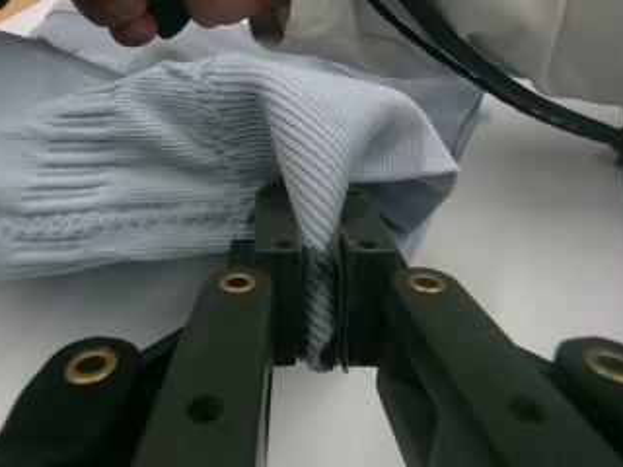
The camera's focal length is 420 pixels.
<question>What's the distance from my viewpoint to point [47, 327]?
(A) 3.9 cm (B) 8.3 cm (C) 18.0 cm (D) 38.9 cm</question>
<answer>(C)</answer>
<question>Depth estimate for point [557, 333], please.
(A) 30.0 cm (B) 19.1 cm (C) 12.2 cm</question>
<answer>(B)</answer>
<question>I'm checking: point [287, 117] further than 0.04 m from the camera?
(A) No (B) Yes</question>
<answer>(B)</answer>
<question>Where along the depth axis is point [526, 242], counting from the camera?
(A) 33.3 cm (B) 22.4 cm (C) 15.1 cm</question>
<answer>(B)</answer>
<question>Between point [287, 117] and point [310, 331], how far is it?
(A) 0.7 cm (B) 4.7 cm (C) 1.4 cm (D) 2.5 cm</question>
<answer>(B)</answer>
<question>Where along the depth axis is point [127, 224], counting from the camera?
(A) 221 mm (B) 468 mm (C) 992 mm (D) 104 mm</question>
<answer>(D)</answer>
